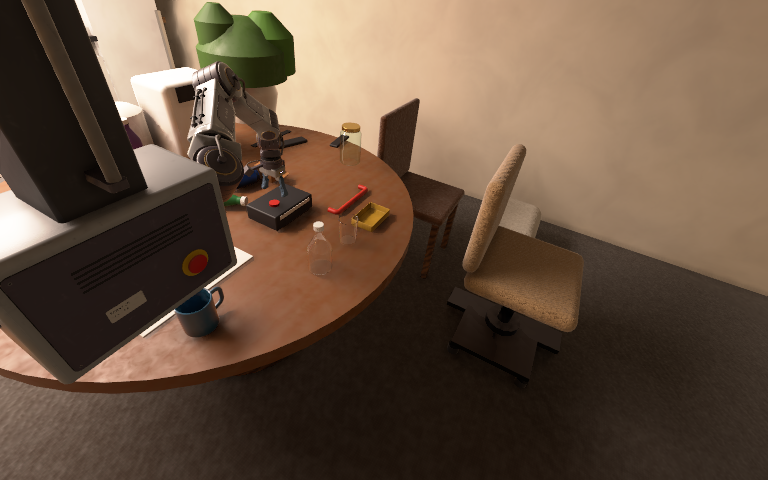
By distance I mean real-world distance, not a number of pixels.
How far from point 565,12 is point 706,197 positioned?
1507mm

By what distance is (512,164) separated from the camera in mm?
1352

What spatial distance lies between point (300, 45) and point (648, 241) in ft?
10.82

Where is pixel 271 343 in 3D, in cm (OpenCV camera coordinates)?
(-28.3, 26.0, 85.4)

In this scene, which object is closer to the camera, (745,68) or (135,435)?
(135,435)

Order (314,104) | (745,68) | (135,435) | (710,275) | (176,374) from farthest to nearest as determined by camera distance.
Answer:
(314,104), (710,275), (745,68), (135,435), (176,374)

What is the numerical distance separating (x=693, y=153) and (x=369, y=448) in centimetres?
256.3

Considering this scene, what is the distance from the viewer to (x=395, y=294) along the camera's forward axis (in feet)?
6.71

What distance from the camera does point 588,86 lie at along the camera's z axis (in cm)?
222.3

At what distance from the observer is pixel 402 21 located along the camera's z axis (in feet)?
8.40

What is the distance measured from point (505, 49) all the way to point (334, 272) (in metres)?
2.14

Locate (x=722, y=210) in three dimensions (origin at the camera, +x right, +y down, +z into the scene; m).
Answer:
(2.215, -0.193, 2.224)

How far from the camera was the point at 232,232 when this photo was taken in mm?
1173

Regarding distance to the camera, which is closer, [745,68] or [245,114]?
[245,114]

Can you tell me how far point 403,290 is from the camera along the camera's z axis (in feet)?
6.82

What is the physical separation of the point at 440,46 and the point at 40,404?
9.888 feet

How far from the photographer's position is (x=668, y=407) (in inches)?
64.67

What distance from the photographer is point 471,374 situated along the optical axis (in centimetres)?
168.2

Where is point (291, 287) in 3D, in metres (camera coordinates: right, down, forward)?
(-0.273, 0.140, 1.004)

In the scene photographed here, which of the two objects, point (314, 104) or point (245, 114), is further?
point (314, 104)

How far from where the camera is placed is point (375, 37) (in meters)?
2.72

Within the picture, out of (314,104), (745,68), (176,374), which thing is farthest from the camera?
(314,104)

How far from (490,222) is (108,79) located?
3.83 m
